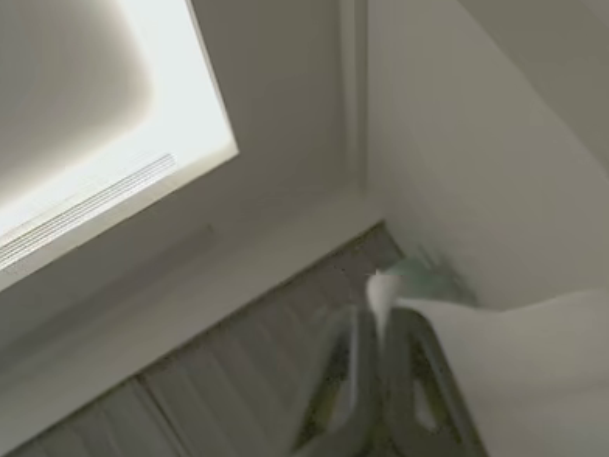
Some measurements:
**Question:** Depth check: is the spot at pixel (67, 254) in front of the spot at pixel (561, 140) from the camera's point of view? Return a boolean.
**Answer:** False

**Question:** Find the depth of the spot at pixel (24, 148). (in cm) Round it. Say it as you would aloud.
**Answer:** Two hundred sixty-two centimetres

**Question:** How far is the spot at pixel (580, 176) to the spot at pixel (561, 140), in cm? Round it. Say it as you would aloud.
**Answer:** Ten centimetres

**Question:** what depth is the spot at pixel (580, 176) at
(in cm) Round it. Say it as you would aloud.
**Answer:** One hundred eighty-seven centimetres

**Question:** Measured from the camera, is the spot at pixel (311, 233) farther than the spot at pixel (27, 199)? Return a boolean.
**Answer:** True

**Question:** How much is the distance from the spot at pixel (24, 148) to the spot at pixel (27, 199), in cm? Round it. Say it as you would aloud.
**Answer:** Twenty-eight centimetres

